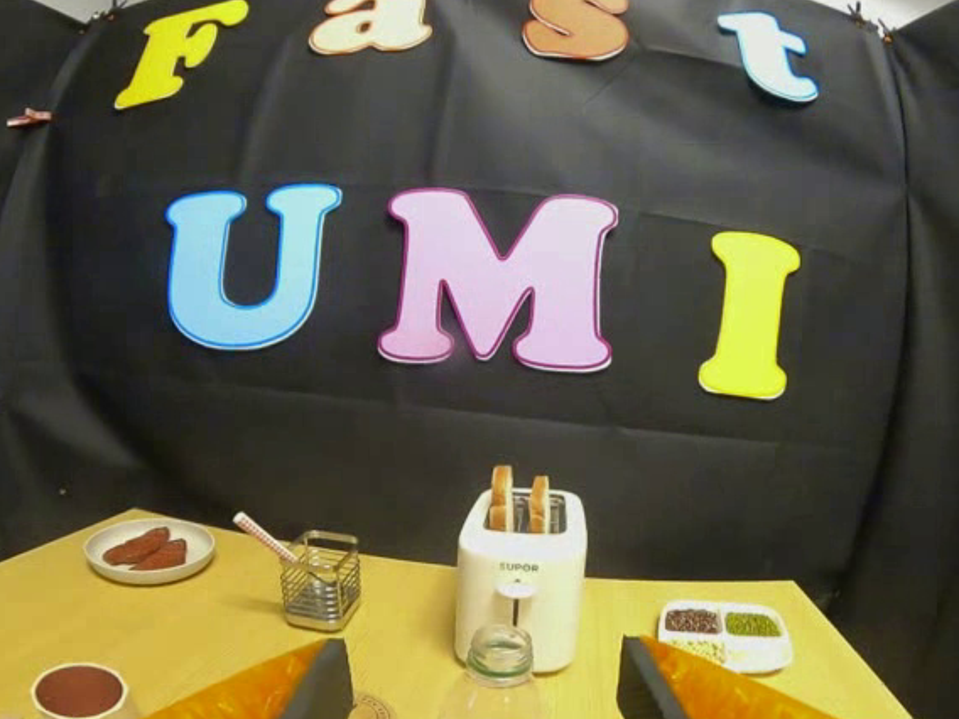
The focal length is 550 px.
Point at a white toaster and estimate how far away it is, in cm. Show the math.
Pixel: (519, 571)
Edge pixels: (459, 573), (583, 584)
Span in pixels = sqrt((583 - 459)^2 + (584 - 573)^2) = 124 px
True span ≈ 11.4 cm
Depth = focal length * true span / span in pixels = 550 * 11.4 / 124 = 50.6 cm
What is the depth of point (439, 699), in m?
0.445
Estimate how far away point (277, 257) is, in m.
0.809
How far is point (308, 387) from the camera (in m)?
0.824
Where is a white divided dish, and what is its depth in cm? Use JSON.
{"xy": [758, 655], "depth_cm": 49.2}
